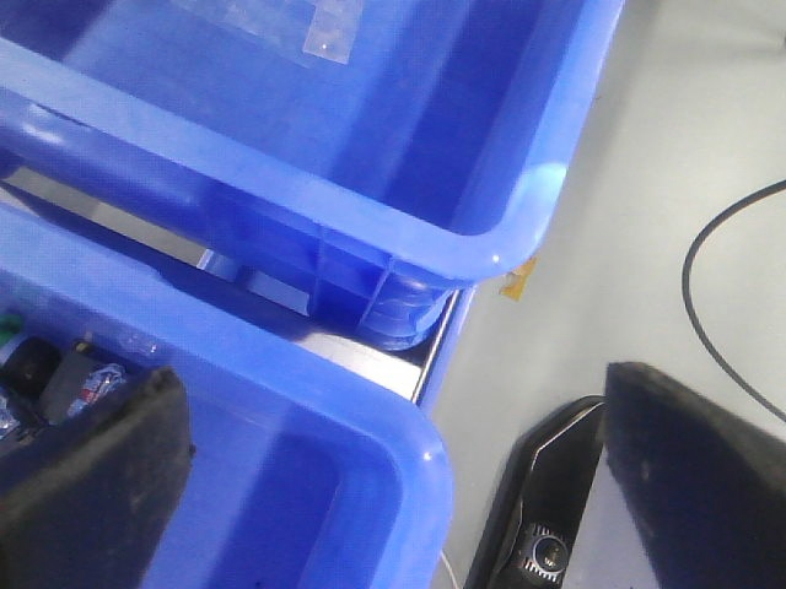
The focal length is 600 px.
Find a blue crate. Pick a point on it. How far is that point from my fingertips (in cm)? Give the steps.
Where the fingertips would meet: at (391, 441), depth ≈ 11.6 cm
Blue crate: at (366, 152), depth ≈ 37.6 cm
Forward = object depth - fingertip depth = 37.6 - 11.6 = 26.0 cm
Right of the fingertips ≈ -1.6 cm
Down from the fingertips ≈ -10.6 cm
Distance = sqrt(forward^2 + right^2 + down^2) = sqrt(26.0^2 + (-1.6)^2 + (-10.6)^2) = 28.1 cm
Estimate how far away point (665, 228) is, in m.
1.144
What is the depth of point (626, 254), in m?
1.126
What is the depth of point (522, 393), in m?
1.039
